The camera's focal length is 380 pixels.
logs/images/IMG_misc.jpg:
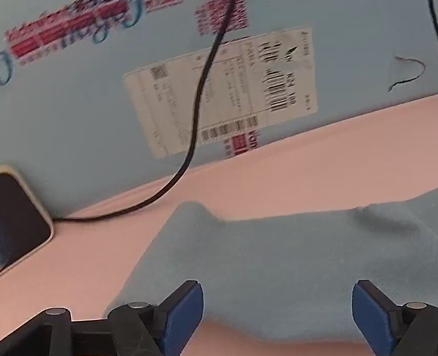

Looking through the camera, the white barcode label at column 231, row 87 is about 25.1cm away.
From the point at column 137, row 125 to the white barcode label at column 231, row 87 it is 6.9cm.
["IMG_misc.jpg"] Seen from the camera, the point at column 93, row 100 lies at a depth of 23.2cm.
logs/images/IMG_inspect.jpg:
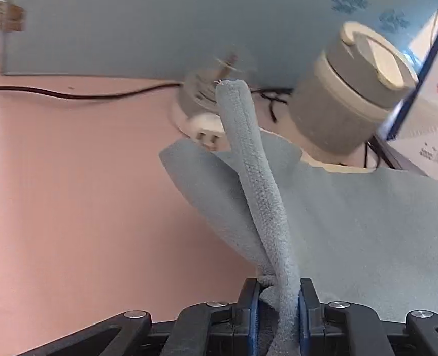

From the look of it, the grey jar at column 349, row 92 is 27.7cm from the camera.
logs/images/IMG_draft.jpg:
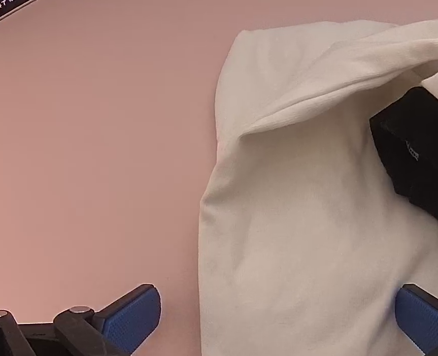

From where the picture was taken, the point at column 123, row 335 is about 11.4cm away.
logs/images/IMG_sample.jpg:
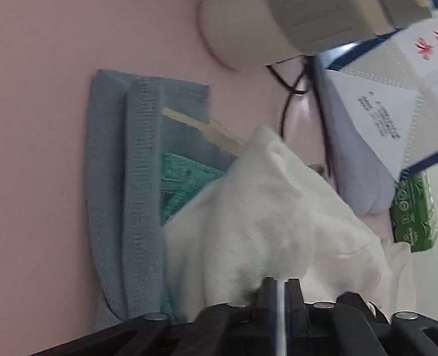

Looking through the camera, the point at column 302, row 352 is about 9.2cm away.
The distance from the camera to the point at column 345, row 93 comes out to 37.7cm.
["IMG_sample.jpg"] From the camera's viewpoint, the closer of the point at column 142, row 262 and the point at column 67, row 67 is the point at column 142, row 262.
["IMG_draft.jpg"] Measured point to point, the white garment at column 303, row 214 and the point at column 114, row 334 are 8.9cm apart.
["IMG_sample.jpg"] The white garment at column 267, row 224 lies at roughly 13.0cm from the camera.
